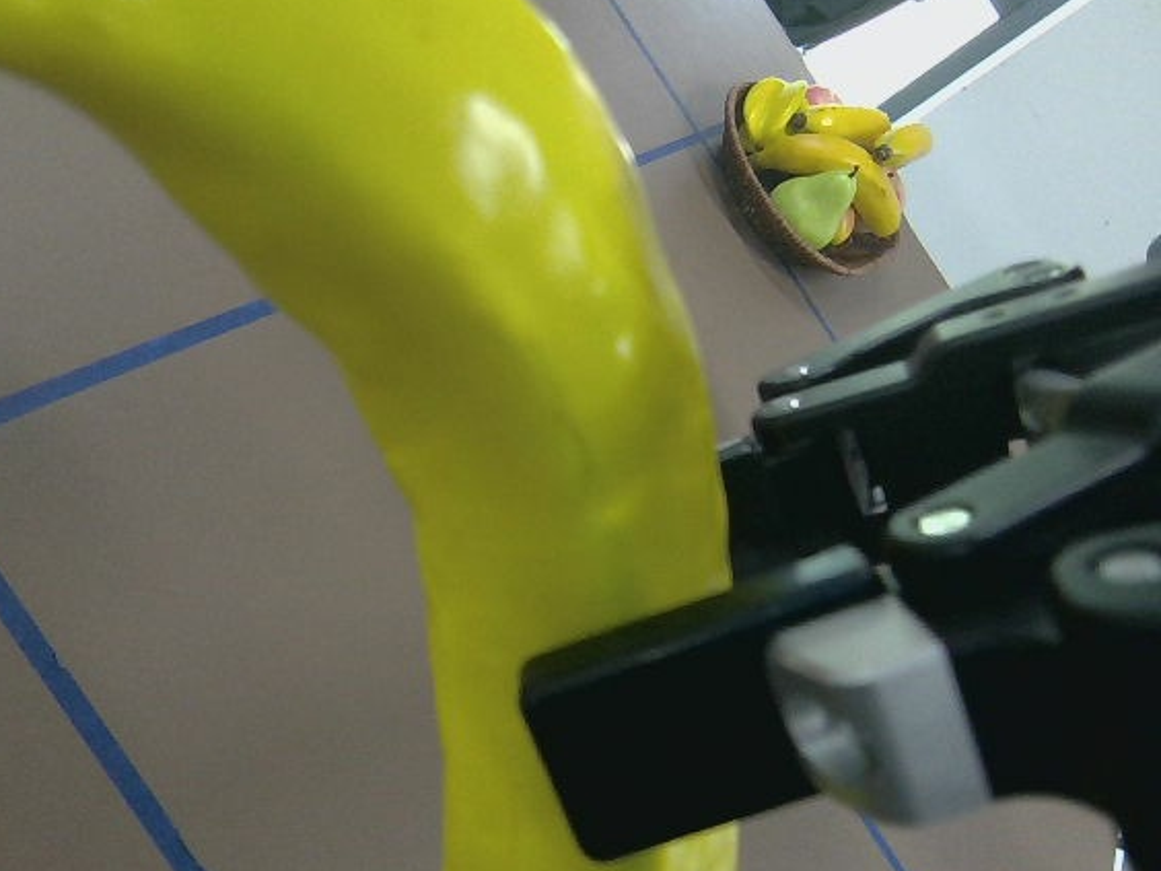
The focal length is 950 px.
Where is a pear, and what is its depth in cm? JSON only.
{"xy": [812, 200], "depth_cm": 91.9}
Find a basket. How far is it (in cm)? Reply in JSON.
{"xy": [861, 252], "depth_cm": 101.7}
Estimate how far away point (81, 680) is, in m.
0.38
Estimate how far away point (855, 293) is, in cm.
104.5
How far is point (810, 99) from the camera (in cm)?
98.8
